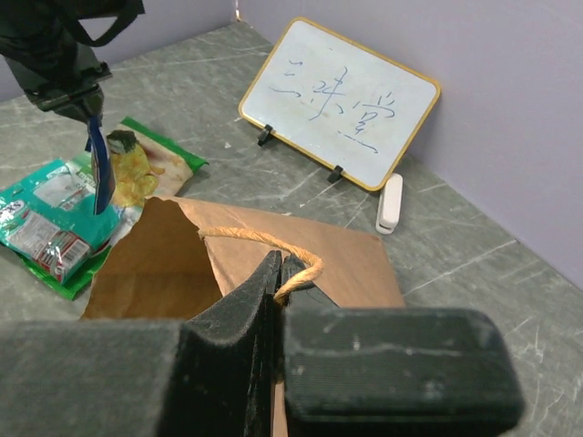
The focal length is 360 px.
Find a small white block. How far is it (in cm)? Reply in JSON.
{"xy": [389, 204], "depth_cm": 56.6}
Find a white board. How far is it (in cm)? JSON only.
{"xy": [342, 104], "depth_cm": 61.6}
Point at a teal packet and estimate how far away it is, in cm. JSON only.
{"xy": [49, 223], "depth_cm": 48.2}
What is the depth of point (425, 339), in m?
0.039
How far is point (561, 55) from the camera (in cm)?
43.8
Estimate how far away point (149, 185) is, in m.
0.550
